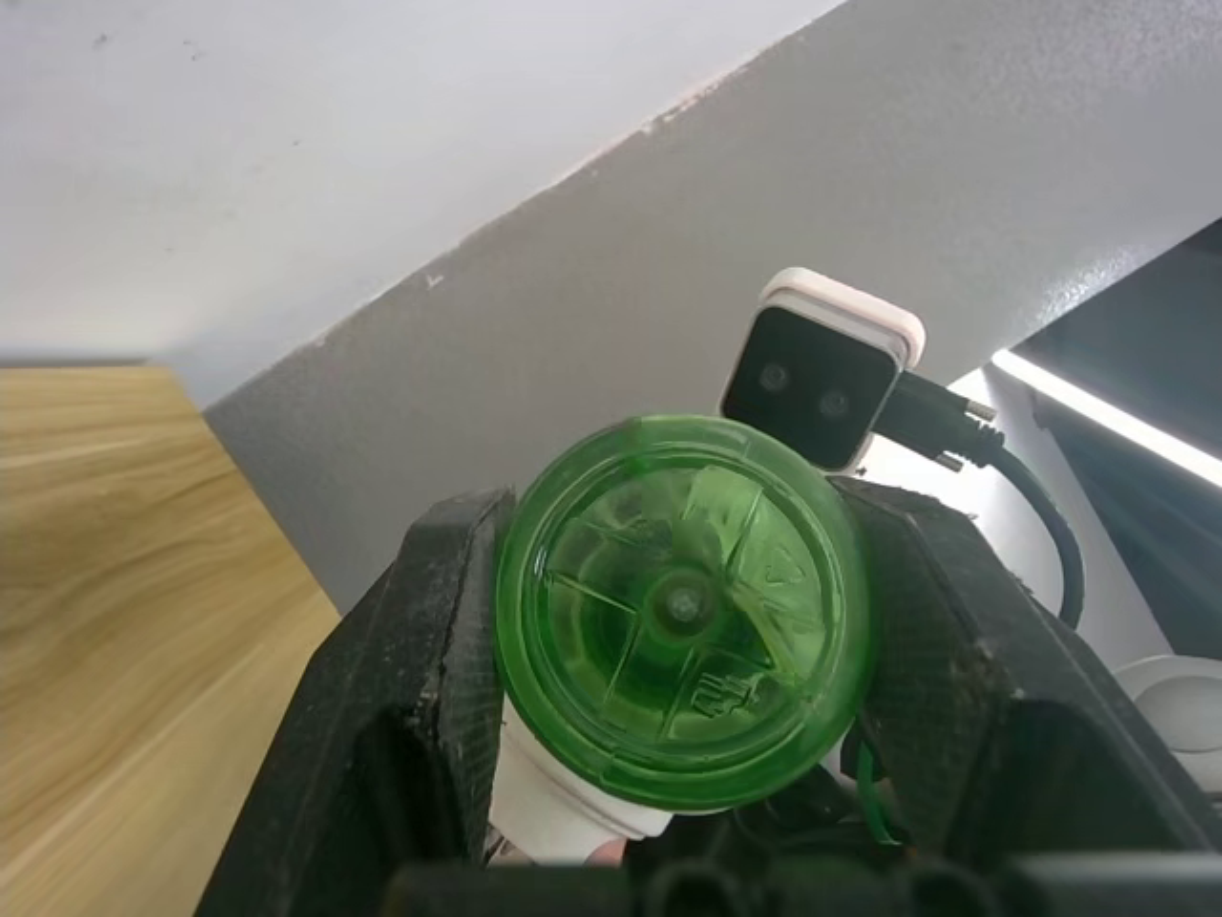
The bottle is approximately 4 centimetres in width.
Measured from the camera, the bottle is 8 centimetres away.
